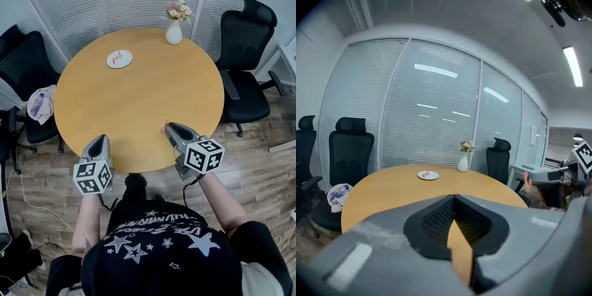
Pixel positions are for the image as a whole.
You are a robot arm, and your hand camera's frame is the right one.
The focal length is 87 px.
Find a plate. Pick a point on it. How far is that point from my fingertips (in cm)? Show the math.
Where the fingertips would meet: at (456, 189), depth ~ 11.0 cm
Plate: at (428, 176), depth ~ 60.2 cm
Ahead = object depth - fingertip depth = 60.2 - 11.0 = 49.2 cm
Right of the fingertips ~ -16.4 cm
Down from the fingertips ~ 14.1 cm
Total distance = sqrt(ahead**2 + right**2 + down**2) = sqrt(49.2**2 + (-16.4)**2 + 14.1**2) = 53.7 cm
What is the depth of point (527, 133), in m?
1.482
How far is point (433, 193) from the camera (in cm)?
42.9
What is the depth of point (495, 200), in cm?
40.9
